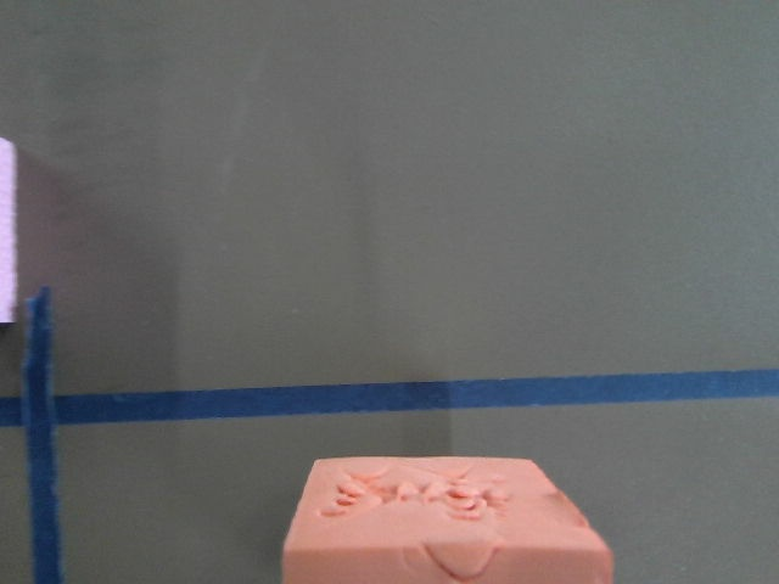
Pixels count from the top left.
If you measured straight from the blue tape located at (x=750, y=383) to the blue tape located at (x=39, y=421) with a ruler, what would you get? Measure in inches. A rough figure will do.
10 inches

